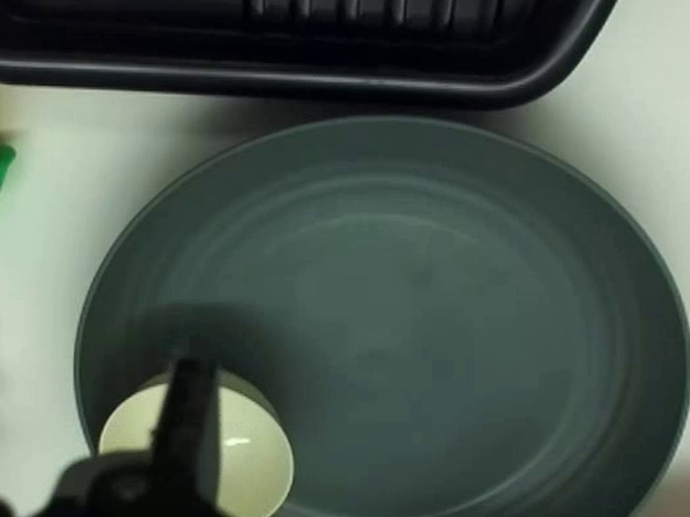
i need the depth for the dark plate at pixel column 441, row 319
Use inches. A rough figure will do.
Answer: 17 in, roughly.
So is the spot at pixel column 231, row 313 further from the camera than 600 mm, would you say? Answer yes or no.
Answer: no
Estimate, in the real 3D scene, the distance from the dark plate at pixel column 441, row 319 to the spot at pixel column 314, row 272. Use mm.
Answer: Estimated: 59 mm.
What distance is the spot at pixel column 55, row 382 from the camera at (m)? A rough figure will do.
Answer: Estimated at 0.44 m.
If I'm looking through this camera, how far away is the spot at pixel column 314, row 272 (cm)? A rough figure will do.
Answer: About 41 cm from the camera.
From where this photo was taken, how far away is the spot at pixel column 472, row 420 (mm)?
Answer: That's 443 mm.
